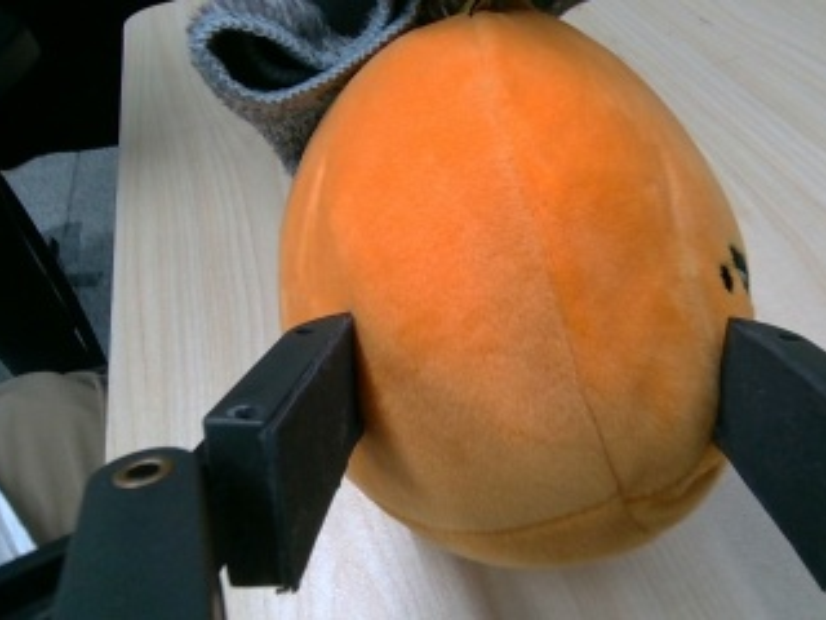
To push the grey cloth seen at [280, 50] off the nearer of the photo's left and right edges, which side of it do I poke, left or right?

right

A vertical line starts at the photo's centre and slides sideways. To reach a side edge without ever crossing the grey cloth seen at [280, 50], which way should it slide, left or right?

right

